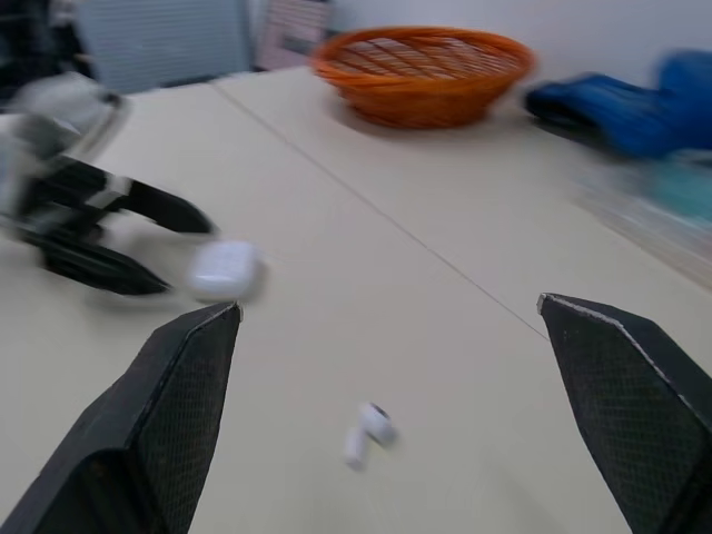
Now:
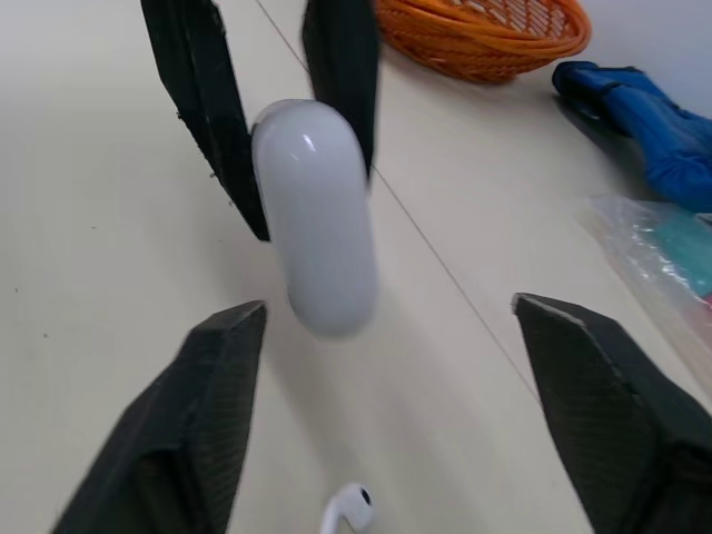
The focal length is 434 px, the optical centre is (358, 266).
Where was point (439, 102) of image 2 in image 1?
[421, 149]
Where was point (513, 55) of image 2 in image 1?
[468, 94]
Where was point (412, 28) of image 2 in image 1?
[382, 103]
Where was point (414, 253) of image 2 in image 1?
[411, 253]
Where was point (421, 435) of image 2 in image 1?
[429, 372]
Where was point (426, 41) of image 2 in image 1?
[397, 109]
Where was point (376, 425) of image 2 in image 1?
[389, 369]
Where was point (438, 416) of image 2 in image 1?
[444, 357]
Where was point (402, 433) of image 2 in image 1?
[412, 372]
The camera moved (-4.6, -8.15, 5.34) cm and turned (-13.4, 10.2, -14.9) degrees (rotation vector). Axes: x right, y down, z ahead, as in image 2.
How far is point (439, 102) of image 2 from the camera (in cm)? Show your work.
In image 1: (421, 149)
Lens distortion: small
Without the rotation = (421, 149) rotated by (13.4, -10.2, 14.9) degrees = (390, 47)
Shift in y = 47 - 102 = -55 px
Pixels from centre = 47 - 266 = -219 px
Depth = (focal length * move down - pixels from centre * move ahead) / shift = (434 * (-8.15) - (-219) * 5.34) / (-55) = (-3537.1 - (-1169.46)) / (-55) = -2367.64 / (-55) = 43.0 cm
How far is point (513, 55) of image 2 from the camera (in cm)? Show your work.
In image 1: (468, 94)
Lens distortion: small
Without the rotation = (468, 94) rotated by (13.4, -10.2, 14.9) degrees = (454, 2)
Shift in x = 454 - 513 = -59 px
Pixels from centre = 454 - 358 = 96 px
Depth = (focal length * move right - pixels from centre * move ahead) / shift = (434 * (-4.6) - 96 * 5.34) / (-59) = (-1996.4 - 512.64) / (-59) = -2509.04 / (-59) = 42.5 cm
